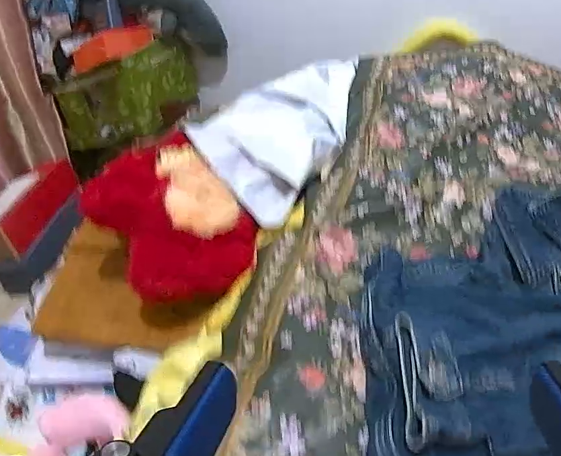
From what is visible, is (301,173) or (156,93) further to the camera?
(156,93)

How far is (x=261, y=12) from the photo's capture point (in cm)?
146.1

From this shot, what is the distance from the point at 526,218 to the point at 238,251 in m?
0.332

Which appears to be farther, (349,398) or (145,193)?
(145,193)

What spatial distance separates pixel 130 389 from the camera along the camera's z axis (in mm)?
456

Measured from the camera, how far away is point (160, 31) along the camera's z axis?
4.513ft

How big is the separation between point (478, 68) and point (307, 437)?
69.4 cm

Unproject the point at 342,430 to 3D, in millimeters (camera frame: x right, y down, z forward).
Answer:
(39, 146, 272)

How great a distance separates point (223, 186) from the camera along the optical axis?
54.2 cm

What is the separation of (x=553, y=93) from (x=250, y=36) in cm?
122.2

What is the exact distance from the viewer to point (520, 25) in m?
1.181

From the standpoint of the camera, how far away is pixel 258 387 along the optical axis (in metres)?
0.295

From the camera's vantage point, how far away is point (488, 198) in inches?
17.29

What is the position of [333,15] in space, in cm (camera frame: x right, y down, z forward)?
(15.7, -79.6, 139.5)

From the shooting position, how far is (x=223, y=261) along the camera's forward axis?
1.616 feet

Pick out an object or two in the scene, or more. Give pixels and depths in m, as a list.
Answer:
- white cloth (275,138): 0.622 m
- dark green floral cover (449,138): 0.571 m
- red plush toy (167,233): 0.487 m

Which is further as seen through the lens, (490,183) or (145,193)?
(145,193)

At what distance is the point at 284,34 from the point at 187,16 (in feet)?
1.274
